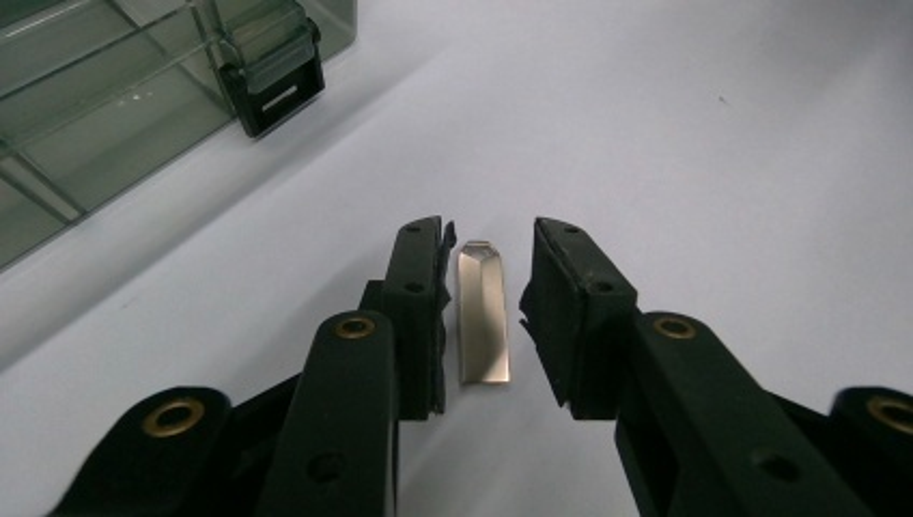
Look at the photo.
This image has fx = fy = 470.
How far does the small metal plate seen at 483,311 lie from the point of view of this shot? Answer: 12.6 cm
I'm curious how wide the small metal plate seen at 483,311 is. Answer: 1.2 cm
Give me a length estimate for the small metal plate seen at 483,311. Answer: 3.8 cm
